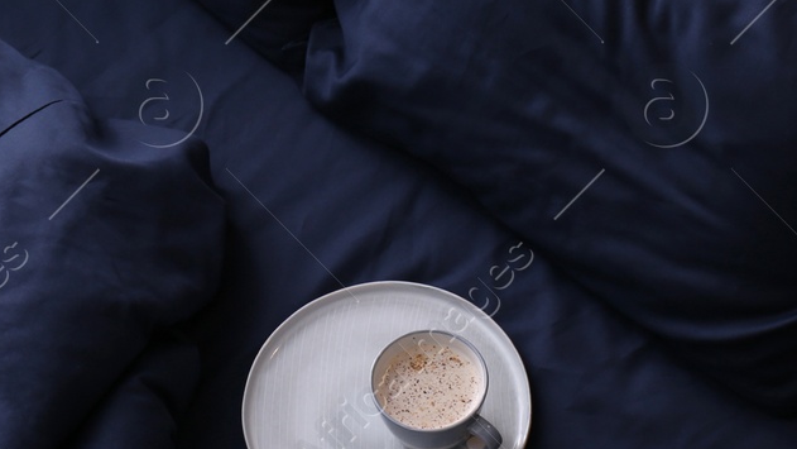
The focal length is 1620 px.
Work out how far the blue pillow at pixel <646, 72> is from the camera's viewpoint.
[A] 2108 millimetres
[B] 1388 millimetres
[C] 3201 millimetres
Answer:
B
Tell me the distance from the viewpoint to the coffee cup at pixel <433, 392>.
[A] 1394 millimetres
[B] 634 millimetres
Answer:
A
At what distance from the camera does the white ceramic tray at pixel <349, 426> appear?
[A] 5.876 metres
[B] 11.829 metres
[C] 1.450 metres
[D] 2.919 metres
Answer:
C
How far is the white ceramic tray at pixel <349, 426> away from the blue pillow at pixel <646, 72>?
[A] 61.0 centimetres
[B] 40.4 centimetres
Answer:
B
